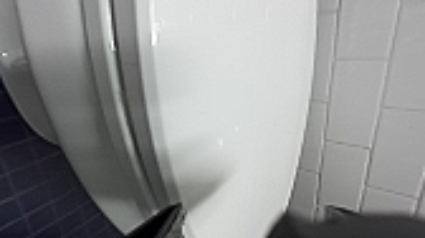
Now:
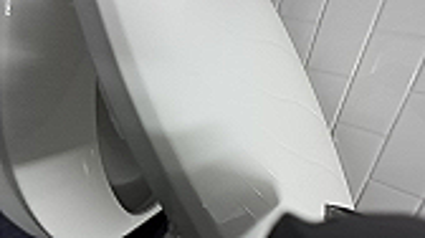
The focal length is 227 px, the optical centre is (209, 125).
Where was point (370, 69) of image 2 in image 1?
out of view
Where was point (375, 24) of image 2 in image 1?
out of view
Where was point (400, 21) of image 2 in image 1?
out of view
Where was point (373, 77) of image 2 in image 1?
out of view
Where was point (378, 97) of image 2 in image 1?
out of view
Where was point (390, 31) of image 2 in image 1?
out of view
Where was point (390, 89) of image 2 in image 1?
out of view
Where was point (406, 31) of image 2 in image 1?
out of view
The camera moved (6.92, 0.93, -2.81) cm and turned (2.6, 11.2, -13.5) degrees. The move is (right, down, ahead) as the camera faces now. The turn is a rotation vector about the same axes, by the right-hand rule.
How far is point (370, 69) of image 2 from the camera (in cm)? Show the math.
Same point in image 1: out of view, so can't triangulate
Estimated depth ~ 36.3 cm
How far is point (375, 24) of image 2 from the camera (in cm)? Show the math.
Same point in image 1: out of view, so can't triangulate
Estimated depth ~ 35.1 cm
